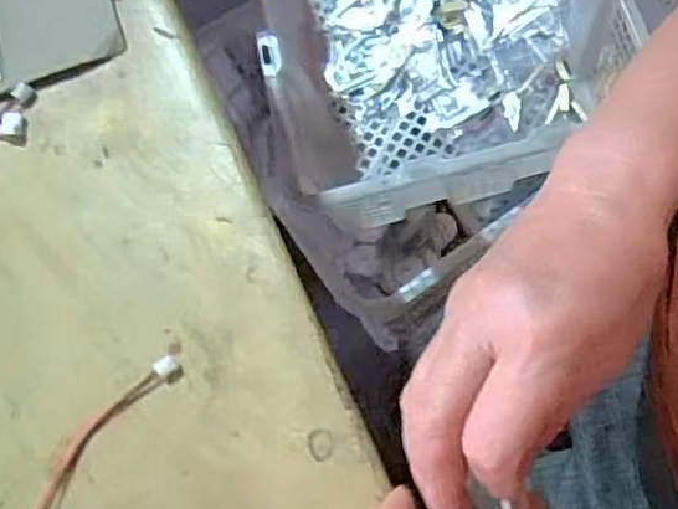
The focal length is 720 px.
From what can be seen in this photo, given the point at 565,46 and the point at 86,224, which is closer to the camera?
the point at 86,224

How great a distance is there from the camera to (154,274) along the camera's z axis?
1.190ft

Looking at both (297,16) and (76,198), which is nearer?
(76,198)

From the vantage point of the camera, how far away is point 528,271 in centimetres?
24.5

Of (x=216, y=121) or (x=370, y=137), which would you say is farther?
(x=370, y=137)

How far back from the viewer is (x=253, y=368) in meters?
0.342

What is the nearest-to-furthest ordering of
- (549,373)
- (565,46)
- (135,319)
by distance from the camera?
(549,373), (135,319), (565,46)

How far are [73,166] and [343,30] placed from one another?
54.1 centimetres

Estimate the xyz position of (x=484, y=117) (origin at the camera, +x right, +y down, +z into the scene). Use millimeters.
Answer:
(165, -155, 789)

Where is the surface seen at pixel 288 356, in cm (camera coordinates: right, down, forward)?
(-2.0, 4.4, 33.9)

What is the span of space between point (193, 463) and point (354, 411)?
0.232 ft

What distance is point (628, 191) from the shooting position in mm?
265

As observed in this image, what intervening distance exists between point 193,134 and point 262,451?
0.155m

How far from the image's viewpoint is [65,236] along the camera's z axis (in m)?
0.375

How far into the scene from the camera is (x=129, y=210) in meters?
0.372

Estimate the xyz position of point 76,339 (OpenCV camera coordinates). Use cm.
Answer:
(-11.4, 3.5, 35.8)

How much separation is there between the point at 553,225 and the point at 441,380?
0.070m

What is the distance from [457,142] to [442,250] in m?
0.220

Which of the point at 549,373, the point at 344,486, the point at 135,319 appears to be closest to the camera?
the point at 549,373

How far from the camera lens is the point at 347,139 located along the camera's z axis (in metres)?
0.820

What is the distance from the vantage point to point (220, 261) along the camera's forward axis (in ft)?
1.177

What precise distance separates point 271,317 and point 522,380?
0.468 ft

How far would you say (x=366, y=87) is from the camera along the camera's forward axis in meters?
0.826
